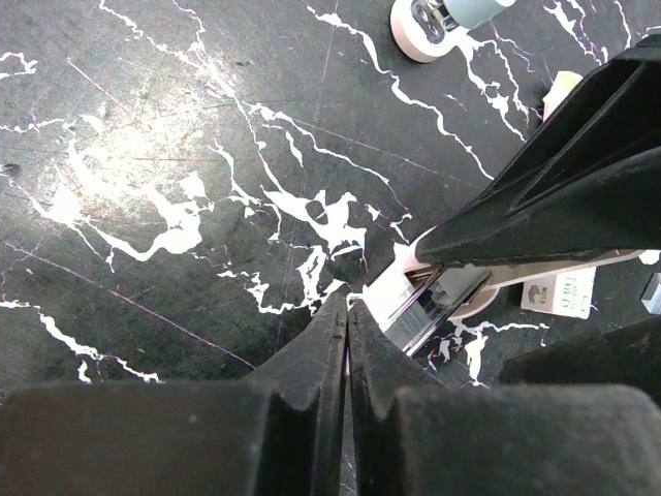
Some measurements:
How far would I have to move to get from the white roll at (x=426, y=23) to the small white staple box at (x=560, y=292) in a straight line?
Answer:
12.0 cm
What's the range from the camera to the white roll at (x=426, y=23)?
Answer:
16.5 cm
Estimate the camera's range to pixel (x=232, y=350).
Answer:
14.2 cm
i need the depth for pixel (x=56, y=337)
Answer:
12.2 cm
Distance from pixel (x=481, y=229) to pixel (x=283, y=40)?
Answer:
9.1 cm
